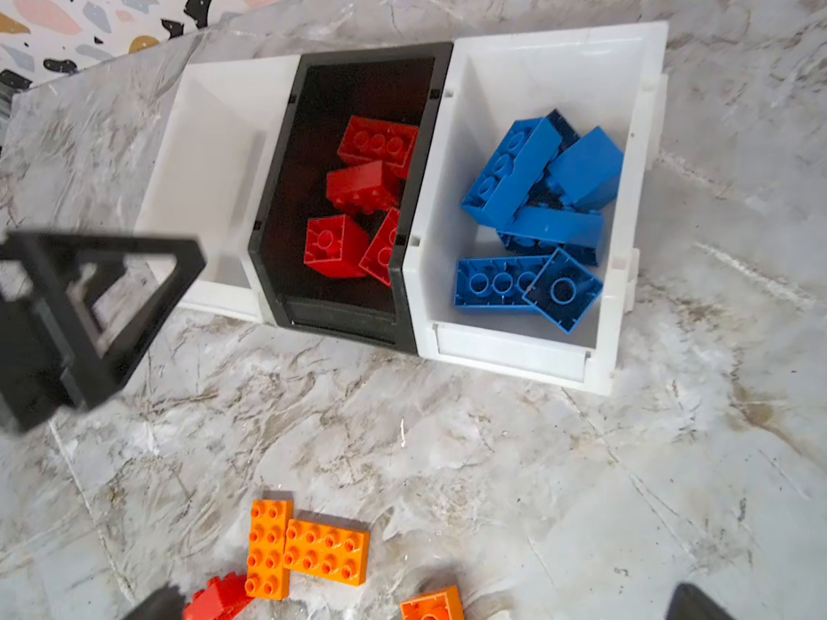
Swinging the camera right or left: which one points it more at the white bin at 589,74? right
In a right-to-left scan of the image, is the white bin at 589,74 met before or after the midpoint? before
